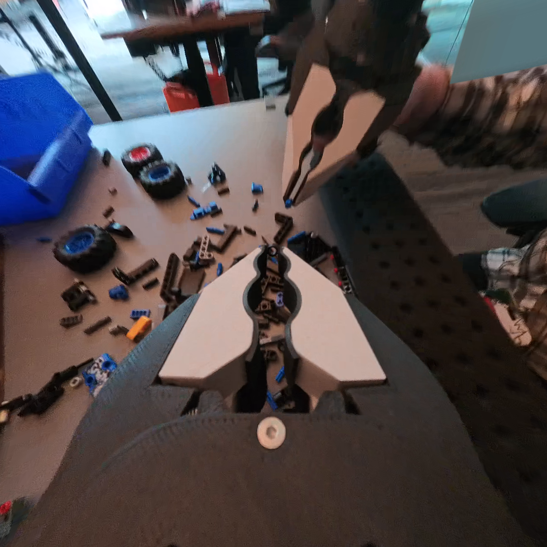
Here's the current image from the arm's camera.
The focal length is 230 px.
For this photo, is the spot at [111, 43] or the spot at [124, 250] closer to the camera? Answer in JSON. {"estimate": "spot at [124, 250]"}
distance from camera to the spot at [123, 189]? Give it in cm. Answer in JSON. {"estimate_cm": 33.9}
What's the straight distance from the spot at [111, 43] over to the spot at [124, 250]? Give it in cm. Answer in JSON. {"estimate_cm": 477.4}
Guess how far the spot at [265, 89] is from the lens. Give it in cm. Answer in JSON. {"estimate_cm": 195.2}
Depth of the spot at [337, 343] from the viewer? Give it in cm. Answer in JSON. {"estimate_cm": 7.4}
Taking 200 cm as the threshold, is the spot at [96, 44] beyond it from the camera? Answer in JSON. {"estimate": true}
